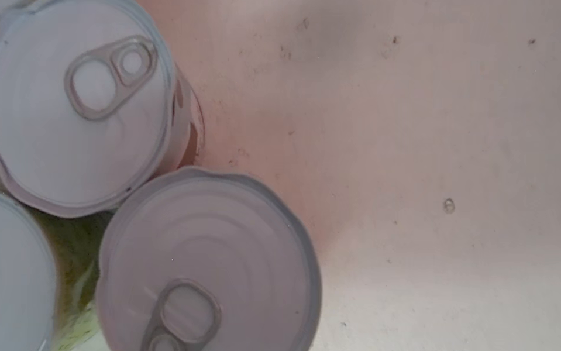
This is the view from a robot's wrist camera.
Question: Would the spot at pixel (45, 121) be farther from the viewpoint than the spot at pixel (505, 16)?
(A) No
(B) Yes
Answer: (A)

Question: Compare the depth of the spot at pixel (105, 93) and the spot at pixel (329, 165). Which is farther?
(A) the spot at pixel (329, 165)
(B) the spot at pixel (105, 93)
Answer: (A)

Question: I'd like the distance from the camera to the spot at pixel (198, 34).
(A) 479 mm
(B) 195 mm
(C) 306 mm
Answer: (B)

